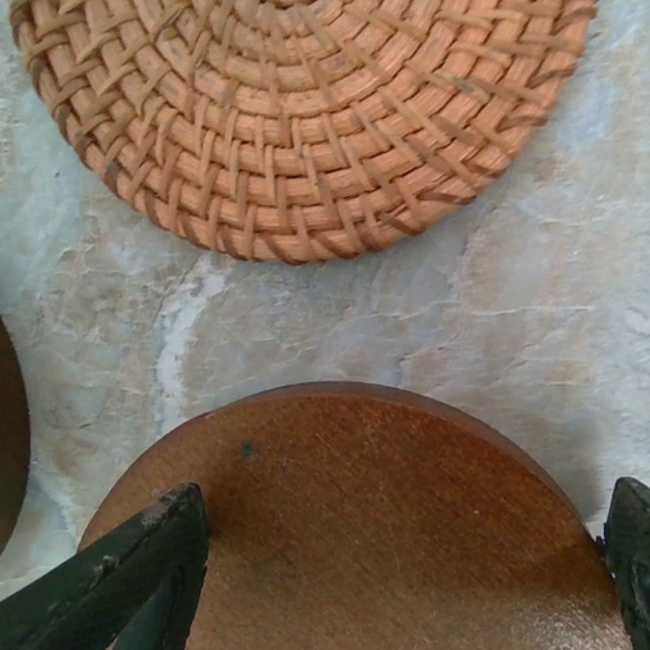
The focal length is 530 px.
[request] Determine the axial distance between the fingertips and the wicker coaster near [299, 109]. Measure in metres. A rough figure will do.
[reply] The along-axis distance from the fingertips to the wicker coaster near [299, 109] works out to 0.03 metres.
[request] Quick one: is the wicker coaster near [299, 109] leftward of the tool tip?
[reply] Yes
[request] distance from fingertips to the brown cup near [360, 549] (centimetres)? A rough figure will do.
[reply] Right now, the brown cup near [360, 549] is 1 centimetre from the gripper tips.
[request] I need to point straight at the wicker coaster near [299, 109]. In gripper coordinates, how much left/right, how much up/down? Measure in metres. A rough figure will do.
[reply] Aligning the claw with the wicker coaster near [299, 109] in the gripper's own frame takes 0.02 metres to the left and 0.06 metres up.
